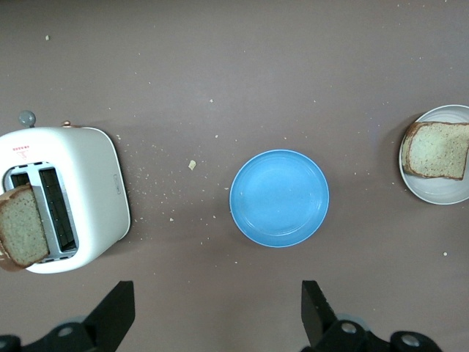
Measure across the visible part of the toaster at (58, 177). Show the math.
Physical size ≈ 21.2 cm
Edge pixels: (46, 127), (81, 265)
Size in pixels = √((81 - 46)² + (265 - 127)²) = 142 px
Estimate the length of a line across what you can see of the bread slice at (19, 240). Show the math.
Physical size ≈ 10.5 cm
Edge pixels: (8, 192), (26, 267)
Size in pixels = √((26 - 8)² + (267 - 192)²) = 77 px
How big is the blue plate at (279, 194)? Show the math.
Physical size ≈ 19.9 cm
Edge pixels: (230, 204), (328, 192)
Size in pixels = √((328 - 230)² + (204 - 192)²) = 99 px
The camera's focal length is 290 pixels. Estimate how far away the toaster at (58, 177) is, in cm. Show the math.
Depth = focal length · physical size / size in pixels = 290 · 21.2 / 142 = 43.3 cm
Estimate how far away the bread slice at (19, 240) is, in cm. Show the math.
Depth = focal length · physical size / size in pixels = 290 · 10.5 / 77 = 39.5 cm
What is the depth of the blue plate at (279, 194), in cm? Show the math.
Depth = focal length · physical size / size in pixels = 290 · 19.9 / 99 = 58.3 cm
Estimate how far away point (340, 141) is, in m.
0.57
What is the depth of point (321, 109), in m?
0.56
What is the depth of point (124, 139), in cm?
56.2
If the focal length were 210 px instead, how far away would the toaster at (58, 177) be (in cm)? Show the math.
Depth = focal length · physical size / size in pixels = 210 · 21.2 / 142 = 31.4 cm
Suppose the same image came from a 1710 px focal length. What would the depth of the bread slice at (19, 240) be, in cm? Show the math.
Depth = focal length · physical size / size in pixels = 1710 · 10.5 / 77 = 233.2 cm
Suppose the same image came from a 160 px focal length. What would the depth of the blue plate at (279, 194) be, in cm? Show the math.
Depth = focal length · physical size / size in pixels = 160 · 19.9 / 99 = 32.2 cm
